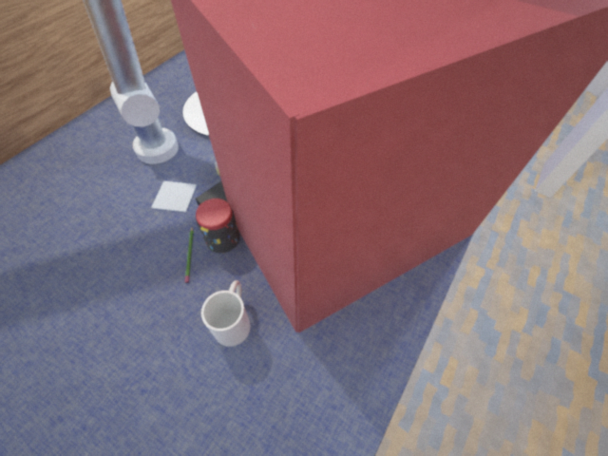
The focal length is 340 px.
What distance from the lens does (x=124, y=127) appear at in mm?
974

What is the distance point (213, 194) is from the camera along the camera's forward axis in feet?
2.66

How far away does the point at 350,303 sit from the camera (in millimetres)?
684

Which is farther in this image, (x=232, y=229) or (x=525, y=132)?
(x=232, y=229)

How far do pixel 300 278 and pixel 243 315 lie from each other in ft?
0.59

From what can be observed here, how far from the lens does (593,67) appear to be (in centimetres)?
43.4

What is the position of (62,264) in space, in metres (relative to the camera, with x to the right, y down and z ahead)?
(-0.517, 0.078, 0.730)

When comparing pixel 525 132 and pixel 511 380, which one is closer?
pixel 525 132

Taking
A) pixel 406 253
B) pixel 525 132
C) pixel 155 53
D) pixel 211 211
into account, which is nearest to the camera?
pixel 525 132

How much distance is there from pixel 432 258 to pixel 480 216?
0.13 m

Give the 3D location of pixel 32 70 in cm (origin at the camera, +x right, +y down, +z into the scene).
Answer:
(-67.8, -39.3, 85.4)

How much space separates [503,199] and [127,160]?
192.2cm

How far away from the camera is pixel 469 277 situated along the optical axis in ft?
5.50

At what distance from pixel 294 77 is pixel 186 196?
0.63m

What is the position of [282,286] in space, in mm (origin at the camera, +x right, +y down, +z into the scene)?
(-36, 97, 567)

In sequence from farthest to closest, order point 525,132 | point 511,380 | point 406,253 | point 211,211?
1. point 511,380
2. point 211,211
3. point 406,253
4. point 525,132

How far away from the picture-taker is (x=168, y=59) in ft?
3.84

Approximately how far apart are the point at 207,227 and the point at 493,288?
4.936 feet

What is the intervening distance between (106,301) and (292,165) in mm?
593

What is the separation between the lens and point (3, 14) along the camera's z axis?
75.8 cm

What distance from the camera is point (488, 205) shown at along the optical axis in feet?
2.20

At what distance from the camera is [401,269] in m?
0.69
